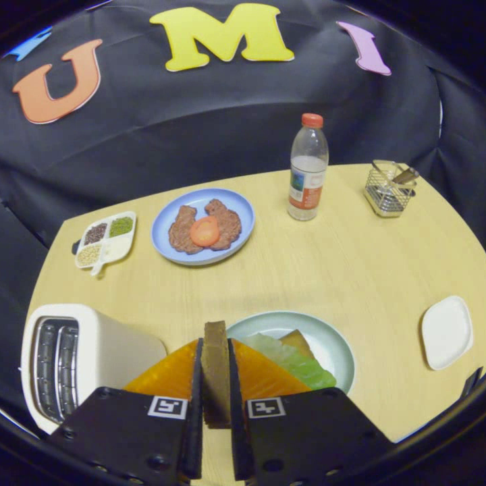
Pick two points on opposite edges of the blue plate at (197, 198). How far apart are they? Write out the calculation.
Real span ~ 21.4 cm
Edges: (153, 243), (253, 210)
Span in pixels = sqrt((253 - 153)**2 + (243 - 210)**2) = 105 px
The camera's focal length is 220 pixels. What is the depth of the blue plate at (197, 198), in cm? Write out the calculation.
Distance = focal length * real span / span in pixels = 220 * 21.4 / 105 = 44.8 cm
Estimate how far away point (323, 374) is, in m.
0.19
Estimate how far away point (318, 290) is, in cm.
31.4
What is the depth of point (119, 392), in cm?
6.1
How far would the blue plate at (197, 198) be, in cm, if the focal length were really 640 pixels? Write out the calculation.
Distance = focal length * real span / span in pixels = 640 * 21.4 / 105 = 130.4 cm
